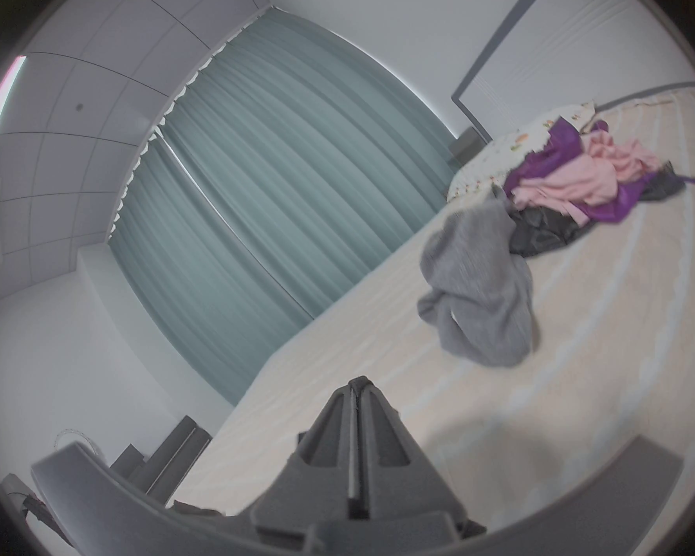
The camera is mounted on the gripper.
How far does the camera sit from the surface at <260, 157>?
Roughly 4.3 ft
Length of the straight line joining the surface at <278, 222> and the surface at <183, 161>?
Roughly 3.8 ft
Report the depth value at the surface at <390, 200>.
Roughly 4.4 ft
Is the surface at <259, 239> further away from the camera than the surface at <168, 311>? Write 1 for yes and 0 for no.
0
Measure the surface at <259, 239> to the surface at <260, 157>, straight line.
Roughly 2.0 ft
